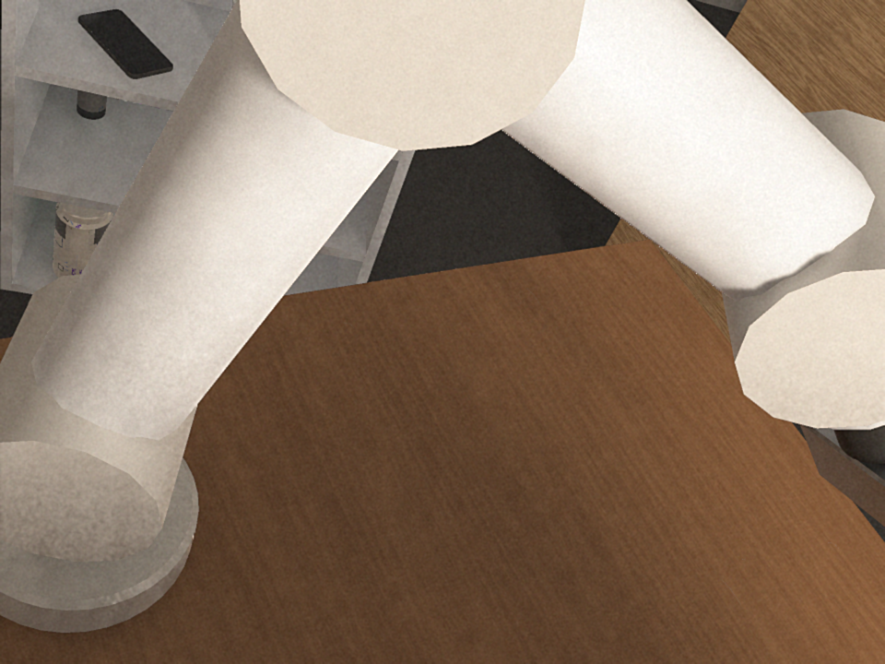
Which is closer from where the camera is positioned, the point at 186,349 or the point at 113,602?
the point at 186,349

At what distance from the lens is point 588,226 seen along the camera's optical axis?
7.261ft

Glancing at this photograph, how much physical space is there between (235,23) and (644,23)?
14.1cm

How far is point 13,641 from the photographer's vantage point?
0.573 m

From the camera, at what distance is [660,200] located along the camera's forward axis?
39.9cm

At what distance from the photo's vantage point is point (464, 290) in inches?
34.38

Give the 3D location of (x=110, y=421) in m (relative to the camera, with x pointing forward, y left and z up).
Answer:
(0.485, 0.155, -0.042)

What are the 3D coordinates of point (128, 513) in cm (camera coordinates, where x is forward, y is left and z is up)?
(51.0, 15.4, -8.9)

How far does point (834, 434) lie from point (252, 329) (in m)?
0.323

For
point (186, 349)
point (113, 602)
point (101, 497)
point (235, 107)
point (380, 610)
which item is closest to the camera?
point (235, 107)

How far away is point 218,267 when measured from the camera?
0.410 metres

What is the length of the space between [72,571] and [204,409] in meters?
0.166

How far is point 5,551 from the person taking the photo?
56.9cm

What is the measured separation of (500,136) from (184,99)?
1986mm

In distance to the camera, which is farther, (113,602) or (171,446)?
(113,602)

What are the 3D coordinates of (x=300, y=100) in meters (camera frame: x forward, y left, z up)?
(0.332, 0.045, 0.074)

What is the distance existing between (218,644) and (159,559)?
6.2cm

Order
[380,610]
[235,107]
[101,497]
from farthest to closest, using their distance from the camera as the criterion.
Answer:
[380,610] > [101,497] > [235,107]

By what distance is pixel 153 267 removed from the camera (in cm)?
41.8

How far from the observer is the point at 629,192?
1.298 ft

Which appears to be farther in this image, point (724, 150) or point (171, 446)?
point (171, 446)

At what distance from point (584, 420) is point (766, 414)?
0.179 metres

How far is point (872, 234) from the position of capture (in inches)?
17.10
